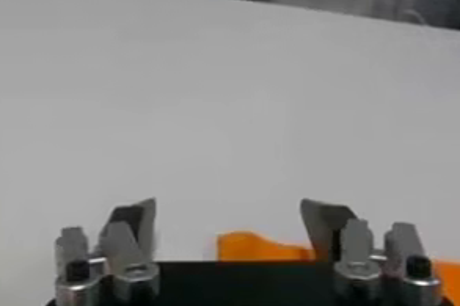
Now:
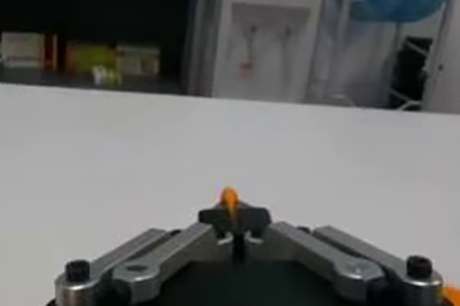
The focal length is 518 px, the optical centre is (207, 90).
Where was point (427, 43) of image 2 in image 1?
out of view
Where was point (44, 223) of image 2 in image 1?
[77, 172]
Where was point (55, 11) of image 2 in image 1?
out of view
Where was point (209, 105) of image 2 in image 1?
[289, 17]
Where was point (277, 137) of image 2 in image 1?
[378, 65]
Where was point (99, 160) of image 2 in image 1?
[152, 83]
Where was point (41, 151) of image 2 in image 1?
[78, 64]
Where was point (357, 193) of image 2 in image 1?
out of view
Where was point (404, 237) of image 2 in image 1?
out of view
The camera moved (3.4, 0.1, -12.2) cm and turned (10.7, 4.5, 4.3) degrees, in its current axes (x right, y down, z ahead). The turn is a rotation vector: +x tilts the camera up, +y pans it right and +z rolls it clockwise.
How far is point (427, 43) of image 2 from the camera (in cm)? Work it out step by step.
Same point in image 1: out of view, so can't triangulate
Depth ≈ 186.7 cm
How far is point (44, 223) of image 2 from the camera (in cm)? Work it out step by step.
Same point in image 1: (77, 172)
Lens distortion: small
With the camera's turn undone = (77, 172) rotated by (-10.7, -4.5, -4.3) degrees = (36, 291)
Parallax in y = 291 − 223 = 68 px
Pixels from centre = 291 − 90 = 201 px
Depth = (focal length × move down − pixels from centre × move ahead) / parallax = (518 × 0.1 − 201 × (-12.2)) / 68 = (51.8 − (-2452.2)) / 68 = 2504 / 68 = 36.8 cm
